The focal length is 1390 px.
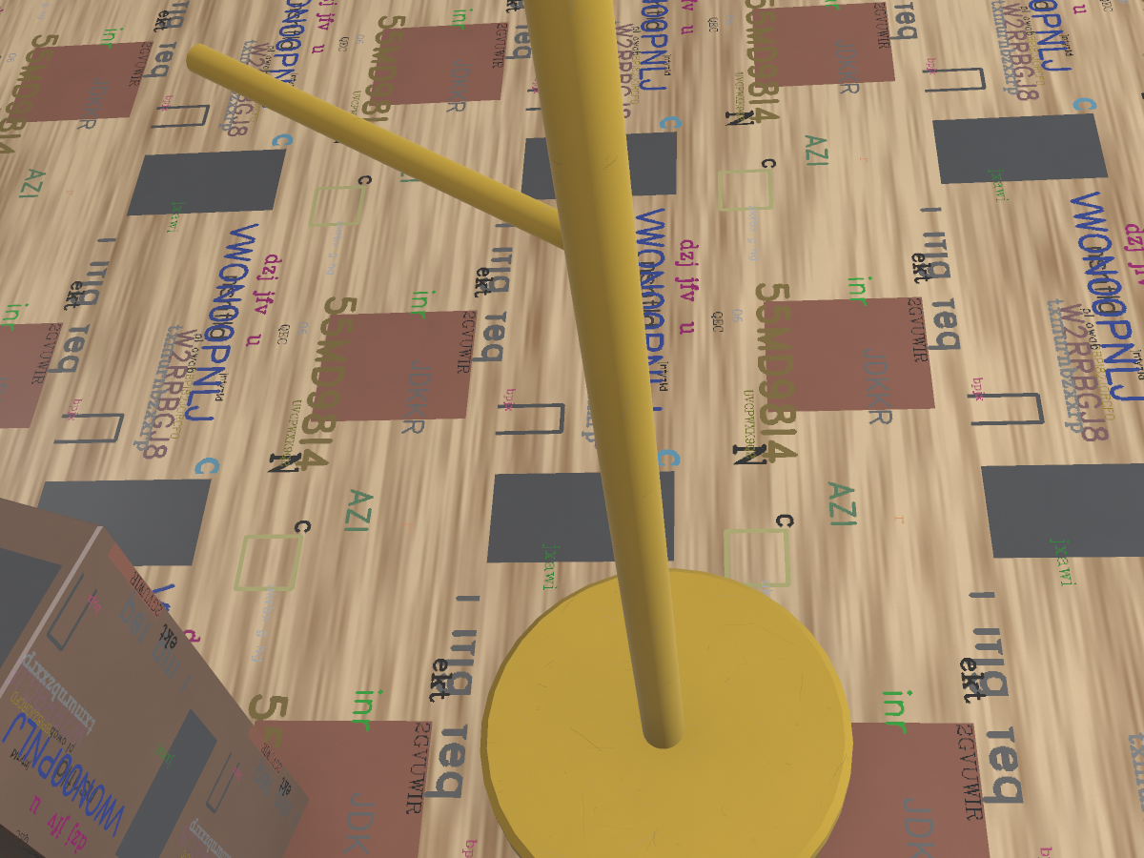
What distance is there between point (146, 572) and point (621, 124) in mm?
390

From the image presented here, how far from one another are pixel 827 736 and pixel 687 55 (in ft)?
1.25

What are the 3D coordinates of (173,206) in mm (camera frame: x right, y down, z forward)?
(-200, -112, 699)

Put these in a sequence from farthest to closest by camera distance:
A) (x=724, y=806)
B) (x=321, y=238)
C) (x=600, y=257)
1. (x=321, y=238)
2. (x=724, y=806)
3. (x=600, y=257)

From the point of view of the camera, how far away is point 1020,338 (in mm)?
599

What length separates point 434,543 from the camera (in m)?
0.57

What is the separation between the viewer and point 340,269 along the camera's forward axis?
2.176ft

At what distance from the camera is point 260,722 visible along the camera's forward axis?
1.755ft

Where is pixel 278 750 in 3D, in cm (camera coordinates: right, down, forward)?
(-11.1, 12.2, 52.8)

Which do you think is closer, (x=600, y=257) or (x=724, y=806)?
(x=600, y=257)

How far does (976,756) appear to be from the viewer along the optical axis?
49.8cm

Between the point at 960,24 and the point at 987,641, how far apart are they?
13.72 inches

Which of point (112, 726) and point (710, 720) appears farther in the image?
point (710, 720)

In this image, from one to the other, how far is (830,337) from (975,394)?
67mm

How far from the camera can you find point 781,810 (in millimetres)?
480

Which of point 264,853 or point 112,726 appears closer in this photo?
point 112,726

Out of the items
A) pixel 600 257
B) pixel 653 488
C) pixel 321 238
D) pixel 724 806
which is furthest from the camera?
pixel 321 238

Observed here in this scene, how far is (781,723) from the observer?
0.50 meters

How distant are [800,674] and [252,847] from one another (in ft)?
0.67

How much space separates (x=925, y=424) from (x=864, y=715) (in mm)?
133

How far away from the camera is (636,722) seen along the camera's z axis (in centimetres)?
50.4

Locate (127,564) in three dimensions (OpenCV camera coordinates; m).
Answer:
(-0.117, 0.036, 0.365)

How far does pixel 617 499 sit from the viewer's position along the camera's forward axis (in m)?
0.36
